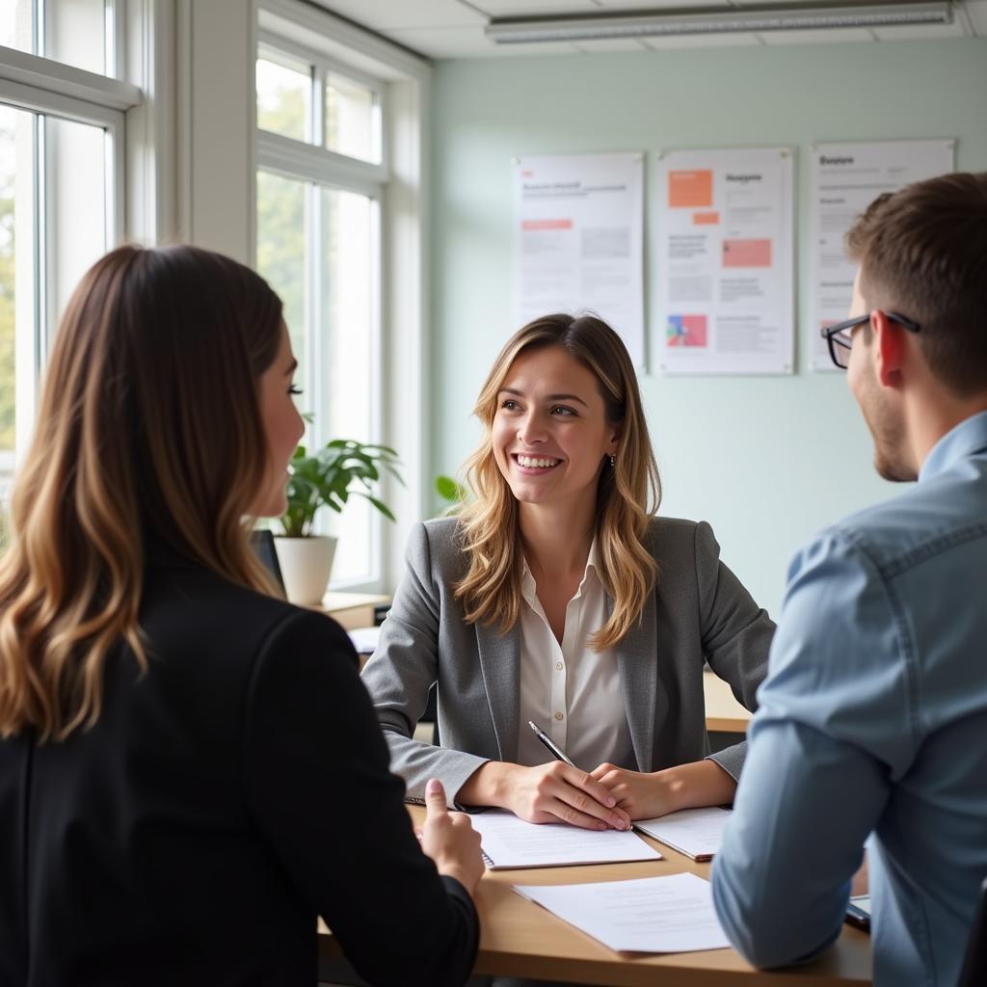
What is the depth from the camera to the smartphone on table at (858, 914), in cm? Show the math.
Edges: (865, 895), (865, 932)
Actual size across the line of sight ≈ 4.2 cm
Size in pixels = 932 - 895 = 37 px
Focal length ≈ 1310 px
Depth = focal length * actual size / size in pixels = 1310 * 4.2 / 37 = 148.7 cm
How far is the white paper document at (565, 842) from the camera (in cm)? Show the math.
Edges: (483, 854), (661, 854)
Actual size across the line of sight ≈ 23.2 cm
Size in pixels = 661 - 483 = 178 px
Depth = focal length * actual size / size in pixels = 1310 * 23.2 / 178 = 170.7 cm
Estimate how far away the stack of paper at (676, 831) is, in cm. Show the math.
Edges: (633, 827), (725, 827)
Actual size across the line of sight ≈ 12.5 cm
Size in pixels = 725 - 633 = 92 px
Depth = focal length * actual size / size in pixels = 1310 * 12.5 / 92 = 178.0 cm
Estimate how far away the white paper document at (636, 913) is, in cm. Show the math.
Edges: (525, 899), (710, 884)
Actual size across the line of sight ≈ 20.9 cm
Size in pixels = sqrt((710 - 525)^2 + (899 - 884)^2) = 186 px
Depth = focal length * actual size / size in pixels = 1310 * 20.9 / 186 = 147.2 cm
